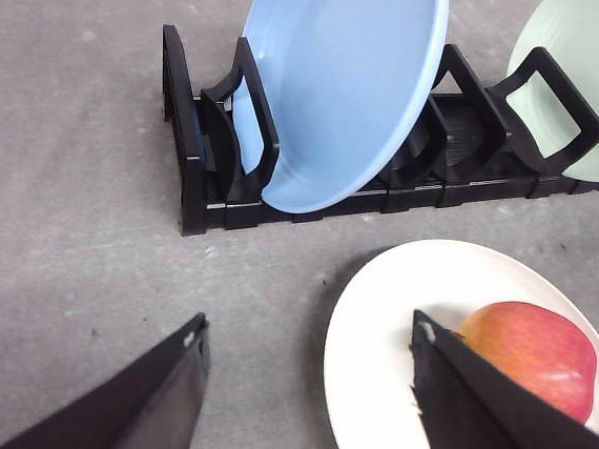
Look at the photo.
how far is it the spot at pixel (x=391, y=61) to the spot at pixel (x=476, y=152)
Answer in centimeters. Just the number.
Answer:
14.1
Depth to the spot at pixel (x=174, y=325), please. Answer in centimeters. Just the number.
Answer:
29.5
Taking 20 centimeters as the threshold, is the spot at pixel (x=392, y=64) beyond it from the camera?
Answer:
Yes.
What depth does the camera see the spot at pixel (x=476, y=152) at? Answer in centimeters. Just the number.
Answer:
37.6
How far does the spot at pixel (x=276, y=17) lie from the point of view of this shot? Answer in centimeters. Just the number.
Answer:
36.5
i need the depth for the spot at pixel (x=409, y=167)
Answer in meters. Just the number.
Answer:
0.365
